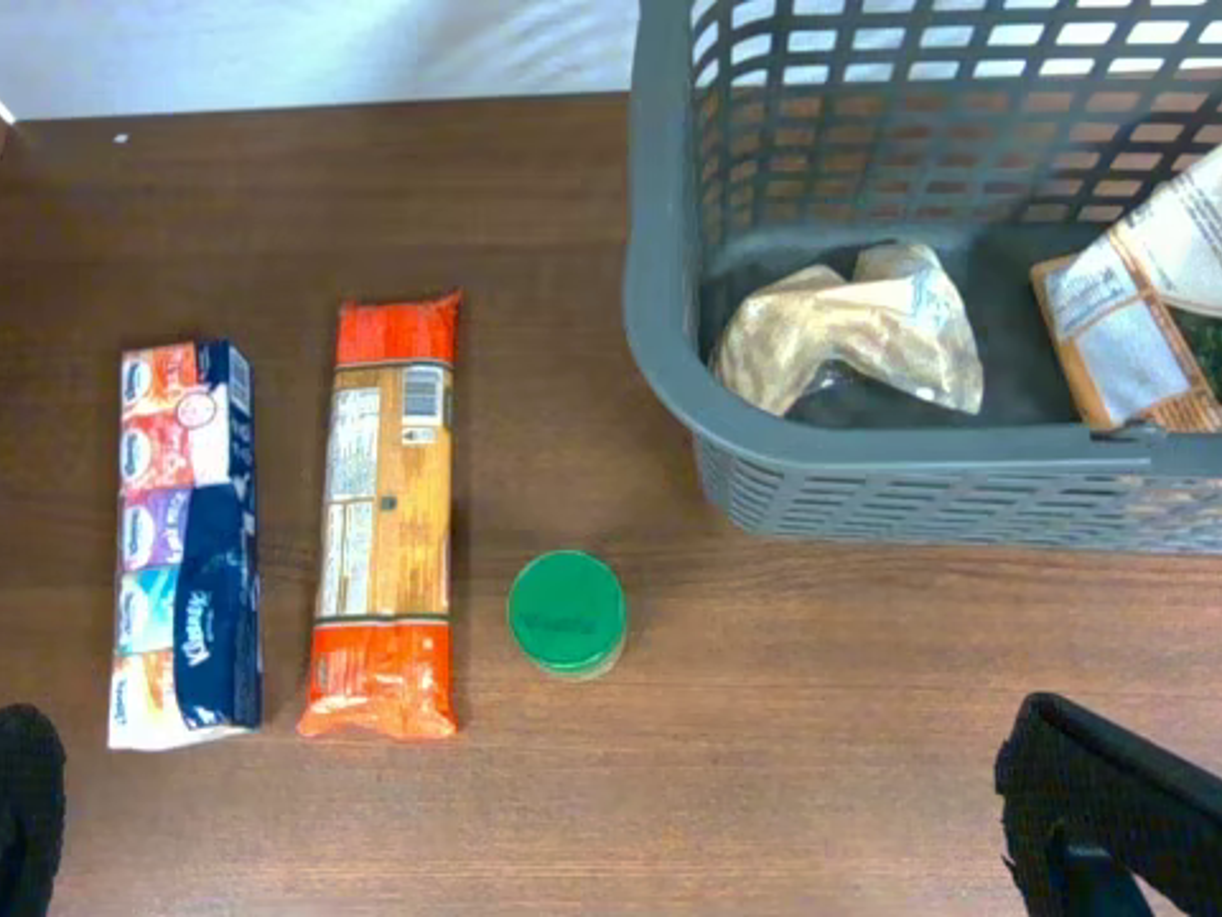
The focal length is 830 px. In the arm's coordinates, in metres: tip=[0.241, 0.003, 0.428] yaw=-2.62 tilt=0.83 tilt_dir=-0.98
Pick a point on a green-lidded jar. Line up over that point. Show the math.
Green-lidded jar: pixel (566, 599)
Where the gripper would land: (630, 778)
Offset right in the image ≈ -0.034 m
Offset up in the image ≈ 0.092 m
Image right, in the arm's axes = (cos(yaw), sin(yaw)) = (cos(-2.62), sin(-2.62)) = (-0.867, -0.498)
Image up, in the arm's axes = (-sin(yaw), cos(yaw)) = (0.498, -0.867)
Move = offset right × image right + offset up × image up = -0.034 × (-0.867, -0.498) + 0.092 × (0.498, -0.867) = (0.075, -0.063) m
New position = tip + move = (0.241, 0.003) + (0.075, -0.063) = (0.316, -0.060) m
Distance to move = √(0.075² + (-0.063)²) = 0.098 m
Already lined up (within 0.02 m)? 0.098 ≥ 0.02, so no
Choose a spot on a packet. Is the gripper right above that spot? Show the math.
Packet: pixel (380, 648)
Where the gripper would land: (630, 778)
Offset right in the image ≈ -0.154 m
Offset up in the image ≈ 0.073 m
Image right, in the arm's axes = (cos(yaw), sin(yaw)) = (cos(-2.62), sin(-2.62)) = (-0.867, -0.498)
Image up, in the arm's axes = (-sin(yaw), cos(yaw)) = (0.498, -0.867)
Move = offset right × image right + offset up × image up = -0.154 × (-0.867, -0.498) + 0.073 × (0.498, -0.867) = (0.170, 0.013) m
New position = tip + move = (0.241, 0.003) + (0.170, 0.013) = (0.411, 0.016) m
Distance to move = √(0.170² + 0.013²) = 0.170 m
Lined up (within 0.02 m)? 0.170 ≥ 0.02, so no
